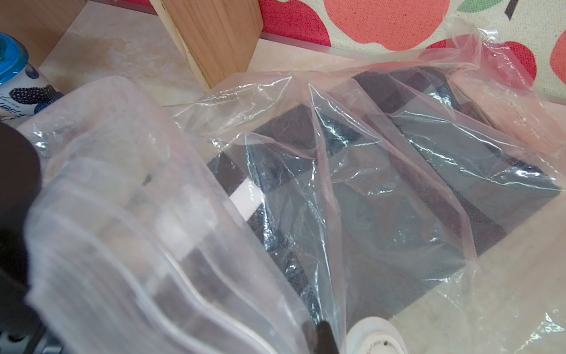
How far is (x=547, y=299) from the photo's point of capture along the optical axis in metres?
0.278

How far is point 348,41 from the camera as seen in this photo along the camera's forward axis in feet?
1.551

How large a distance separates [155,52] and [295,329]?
1.832 ft

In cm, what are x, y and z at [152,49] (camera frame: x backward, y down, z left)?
(-53.0, -21.7, 23.5)

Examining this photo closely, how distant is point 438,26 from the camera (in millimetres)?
392

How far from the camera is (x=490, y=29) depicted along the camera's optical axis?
0.364 meters

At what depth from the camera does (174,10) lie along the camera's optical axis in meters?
0.296

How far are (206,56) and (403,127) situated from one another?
10.29 inches

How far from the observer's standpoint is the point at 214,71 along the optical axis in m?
0.384

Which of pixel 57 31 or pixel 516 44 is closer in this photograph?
pixel 516 44

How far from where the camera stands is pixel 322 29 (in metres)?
0.478

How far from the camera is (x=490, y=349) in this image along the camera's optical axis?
26.9 centimetres

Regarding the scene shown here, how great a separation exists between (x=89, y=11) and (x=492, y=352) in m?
0.847

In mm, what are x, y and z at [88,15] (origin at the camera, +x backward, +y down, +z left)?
(-590, -298, 382)

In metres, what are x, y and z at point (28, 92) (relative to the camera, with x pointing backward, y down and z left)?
(-0.427, -0.110, 0.358)

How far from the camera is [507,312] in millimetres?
279

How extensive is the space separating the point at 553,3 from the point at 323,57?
312mm

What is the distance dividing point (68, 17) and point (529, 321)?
872 mm

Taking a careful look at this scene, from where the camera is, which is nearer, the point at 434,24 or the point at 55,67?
the point at 434,24

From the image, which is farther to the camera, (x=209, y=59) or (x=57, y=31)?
(x=57, y=31)

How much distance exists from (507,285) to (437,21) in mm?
350
